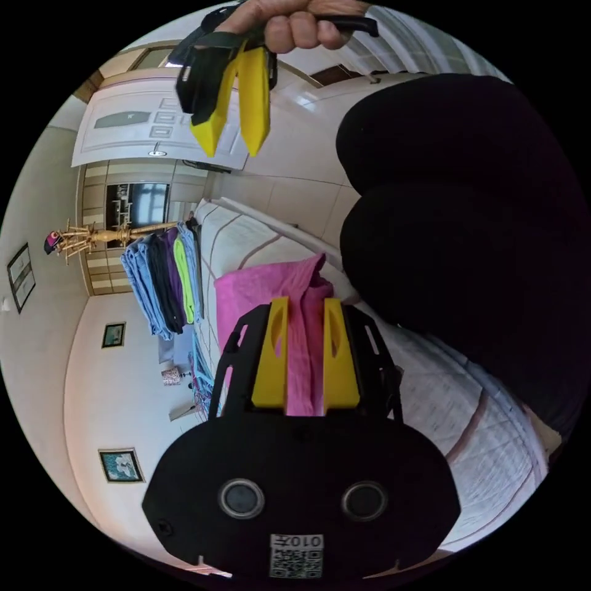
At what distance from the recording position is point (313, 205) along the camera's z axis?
1.007m

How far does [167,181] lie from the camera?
2.206 m

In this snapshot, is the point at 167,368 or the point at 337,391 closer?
the point at 337,391

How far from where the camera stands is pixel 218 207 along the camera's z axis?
539 millimetres

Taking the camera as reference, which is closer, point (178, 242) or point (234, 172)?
point (178, 242)

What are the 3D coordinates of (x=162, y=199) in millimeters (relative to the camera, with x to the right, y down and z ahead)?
(-2555, -1947, 2320)

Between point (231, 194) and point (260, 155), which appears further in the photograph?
point (231, 194)

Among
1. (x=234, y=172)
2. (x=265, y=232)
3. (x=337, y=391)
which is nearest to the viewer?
(x=337, y=391)

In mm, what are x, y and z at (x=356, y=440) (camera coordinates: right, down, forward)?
(19, 44, 43)

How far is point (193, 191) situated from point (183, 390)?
11.266ft

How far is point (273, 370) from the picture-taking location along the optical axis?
7.4 cm

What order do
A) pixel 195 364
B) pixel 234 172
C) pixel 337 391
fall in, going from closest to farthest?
pixel 337 391 → pixel 195 364 → pixel 234 172

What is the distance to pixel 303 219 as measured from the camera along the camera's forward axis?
108.6 cm

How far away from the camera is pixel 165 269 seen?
0.523 m

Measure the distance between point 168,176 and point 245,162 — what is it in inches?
77.77

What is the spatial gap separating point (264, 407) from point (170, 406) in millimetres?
3003

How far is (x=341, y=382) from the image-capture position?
0.225 feet

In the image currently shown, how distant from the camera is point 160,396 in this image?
180.3cm

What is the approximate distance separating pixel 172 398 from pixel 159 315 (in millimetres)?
2328

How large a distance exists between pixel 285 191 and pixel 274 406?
1.444 m

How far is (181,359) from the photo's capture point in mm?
2020

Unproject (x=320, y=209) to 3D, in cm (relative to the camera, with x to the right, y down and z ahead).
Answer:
(13.9, -57.3, 97.2)

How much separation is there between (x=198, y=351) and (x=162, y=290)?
1.945ft
